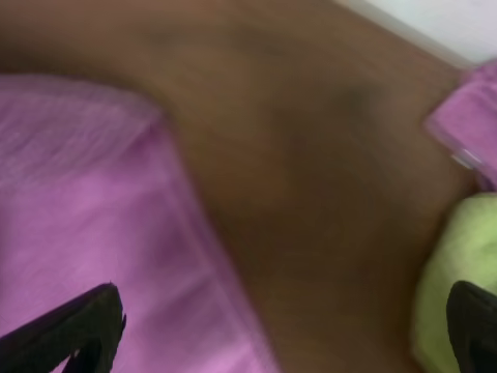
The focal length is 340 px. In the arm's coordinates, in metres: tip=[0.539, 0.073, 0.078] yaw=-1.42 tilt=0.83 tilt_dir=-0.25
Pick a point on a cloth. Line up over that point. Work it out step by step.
Cloth: pixel (77, 211)
Spot straight below the gripper: (215, 301)
Gap right in the image ≈ -0.066 m
Gap up in the image ≈ 0.038 m
Image right, in the arm's axes = (cos(yaw), sin(yaw)) = (cos(-1.42), sin(-1.42)) = (0.150, -0.989)
Image up, in the arm's axes = (-sin(yaw), cos(yaw)) = (0.989, 0.150)
Move = gap right × image right + gap up × image up = -0.066 × (0.150, -0.989) + 0.038 × (0.989, 0.150) = (0.028, 0.071) m
Goal = tip + move = (0.539, 0.073) + (0.028, 0.071) = (0.567, 0.144) m
Length of the move = √(0.028² + 0.071²) = 0.076 m
Lined up already (within 0.02 m)? 0.076 ≥ 0.02, so no
